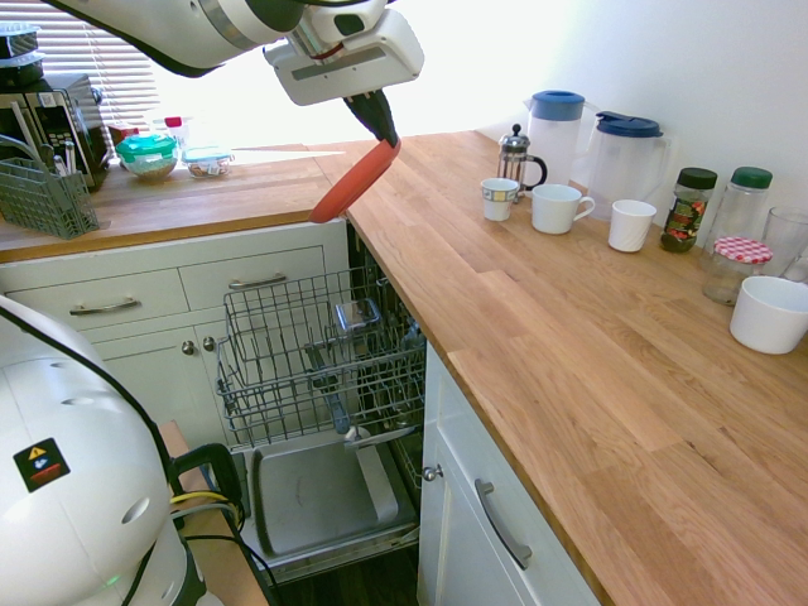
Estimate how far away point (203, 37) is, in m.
0.47
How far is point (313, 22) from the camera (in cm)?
53.7
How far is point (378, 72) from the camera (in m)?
0.59
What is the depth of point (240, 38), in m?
0.47
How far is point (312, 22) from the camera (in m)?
0.54
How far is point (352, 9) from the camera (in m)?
0.53
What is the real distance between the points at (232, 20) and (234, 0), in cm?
1.9
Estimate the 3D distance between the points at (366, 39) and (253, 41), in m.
0.13
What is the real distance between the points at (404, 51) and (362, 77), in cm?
7.5
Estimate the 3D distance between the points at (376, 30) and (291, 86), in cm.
18.1
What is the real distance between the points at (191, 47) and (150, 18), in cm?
4.0
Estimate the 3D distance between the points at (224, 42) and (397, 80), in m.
0.20
